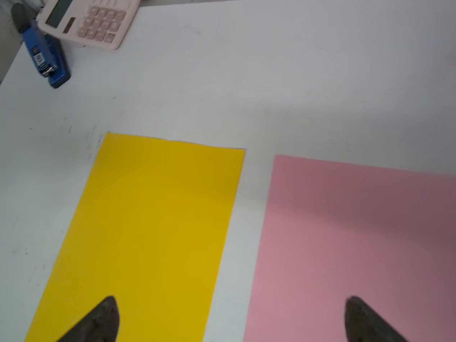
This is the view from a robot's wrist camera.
Side offset from my fingertips to the paper at 144,241? left: 9.8 centimeters
Determine if the end effector, advanced 7 centimeters along its pointing direction, would still be short of the pink sheet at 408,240. (Y/N) Y
How far must the end effector move forward until its tips are level with the paper at 144,241? approximately 15.5 centimeters
Do I correct left or right to get aligned with the pink sheet? right
